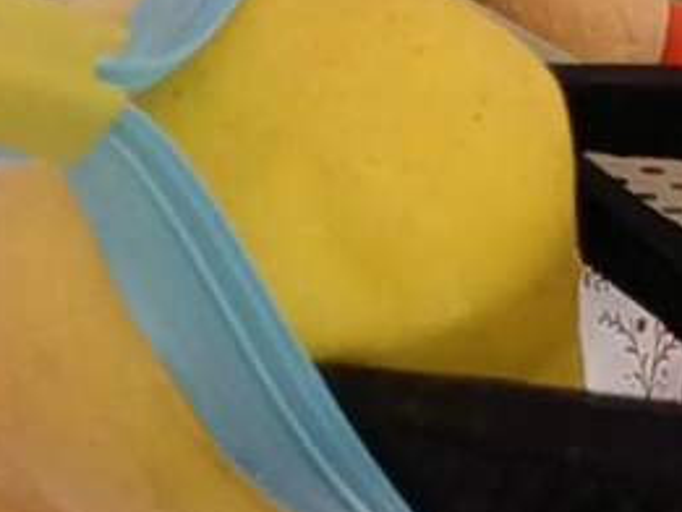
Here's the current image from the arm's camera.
1. what's the real distance pixel (307, 223) to pixel (649, 481)
[centimetres]
3.5 centimetres
2. Report the depth difference of pixel (521, 173) with respect to pixel (649, 481). [centimetres]
2.0 centimetres
3. How far away from the viewer does pixel (207, 173) sit in centimetres?
7.5 centimetres
4. Along the viewing direction, how far away is pixel (552, 390) in centimetres?
6.8 centimetres
5. depth of pixel (265, 497)
[centimetres]
7.9 centimetres
6. Guess how far pixel (307, 223) is from the lens. [centimetres]
7.5 centimetres
7. Looking at this photo, what's the depth of pixel (301, 252) in centimetres?
7.5 centimetres
8. Please give distance of pixel (207, 173) from pixel (301, 252). [centimetres]
1.0 centimetres
